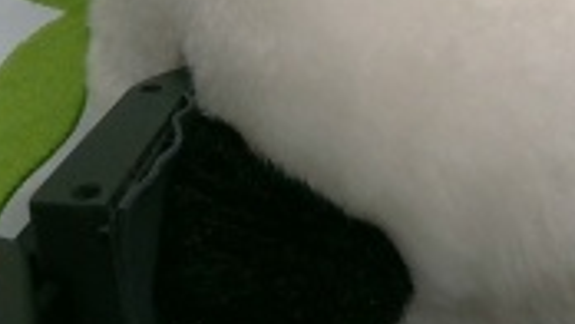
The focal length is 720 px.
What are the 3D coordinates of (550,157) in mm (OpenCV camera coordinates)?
(27, 0, 71)

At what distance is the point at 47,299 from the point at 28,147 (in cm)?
8.1

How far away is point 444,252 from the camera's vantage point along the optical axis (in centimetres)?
7.6

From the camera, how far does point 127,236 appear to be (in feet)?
0.229

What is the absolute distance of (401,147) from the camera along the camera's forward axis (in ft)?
0.243

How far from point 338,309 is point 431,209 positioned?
15 millimetres

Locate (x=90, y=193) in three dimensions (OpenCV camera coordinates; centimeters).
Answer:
(-1.8, 0.3, 7.1)

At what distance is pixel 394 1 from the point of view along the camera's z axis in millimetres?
74

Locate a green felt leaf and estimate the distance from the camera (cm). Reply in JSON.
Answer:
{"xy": [34, 110], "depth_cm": 14.8}

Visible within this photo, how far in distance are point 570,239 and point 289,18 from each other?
0.038 metres

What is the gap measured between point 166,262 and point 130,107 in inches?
0.75

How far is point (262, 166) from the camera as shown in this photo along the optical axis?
8.3 cm

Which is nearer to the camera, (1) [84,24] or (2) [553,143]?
(2) [553,143]

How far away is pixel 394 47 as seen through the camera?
7.3 centimetres

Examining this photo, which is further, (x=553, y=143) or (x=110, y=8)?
(x=110, y=8)

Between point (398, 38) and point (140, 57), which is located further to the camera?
point (140, 57)

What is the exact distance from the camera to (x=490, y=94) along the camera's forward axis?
71mm

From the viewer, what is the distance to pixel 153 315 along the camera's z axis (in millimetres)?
78
